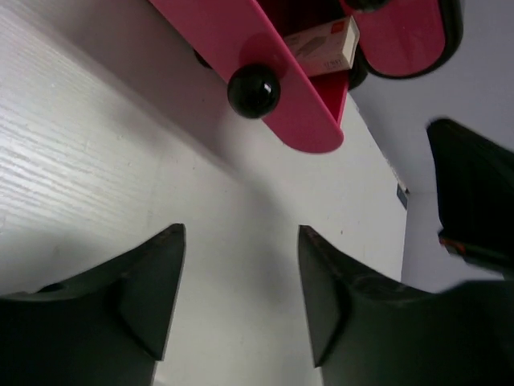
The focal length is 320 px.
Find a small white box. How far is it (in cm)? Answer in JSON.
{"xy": [324, 48], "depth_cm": 20.0}
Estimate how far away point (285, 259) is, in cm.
37.5
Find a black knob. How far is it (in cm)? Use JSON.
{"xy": [254, 86], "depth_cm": 17.0}
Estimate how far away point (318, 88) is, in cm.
26.1
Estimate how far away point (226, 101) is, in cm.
29.8
